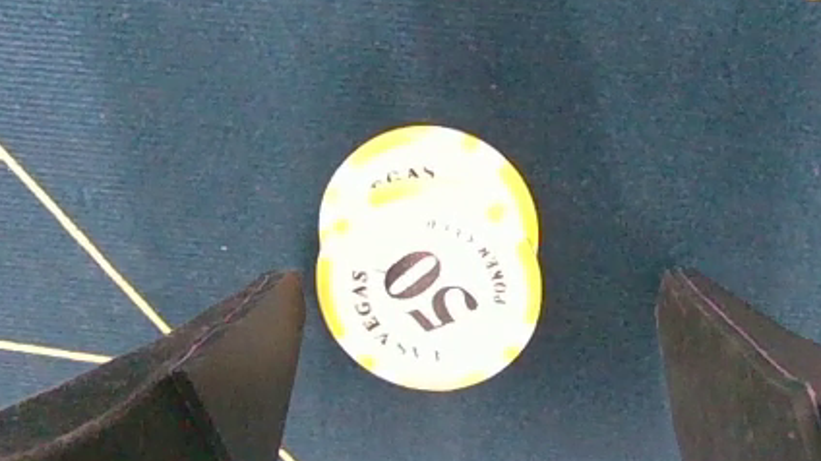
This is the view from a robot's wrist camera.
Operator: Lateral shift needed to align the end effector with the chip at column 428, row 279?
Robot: 0.9 cm to the left.
